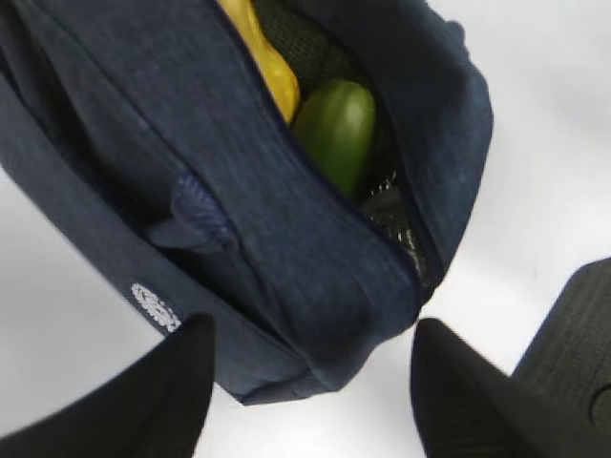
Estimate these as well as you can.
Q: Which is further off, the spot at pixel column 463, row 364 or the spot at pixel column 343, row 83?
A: spot at pixel column 343, row 83
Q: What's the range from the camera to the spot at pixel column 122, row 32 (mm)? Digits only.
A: 118
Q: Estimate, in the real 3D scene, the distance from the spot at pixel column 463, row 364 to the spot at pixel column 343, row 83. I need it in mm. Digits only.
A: 137
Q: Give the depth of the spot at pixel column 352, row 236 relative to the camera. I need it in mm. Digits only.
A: 141
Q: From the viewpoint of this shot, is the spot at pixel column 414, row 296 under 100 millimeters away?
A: no
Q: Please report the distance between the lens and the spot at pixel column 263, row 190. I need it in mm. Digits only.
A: 127
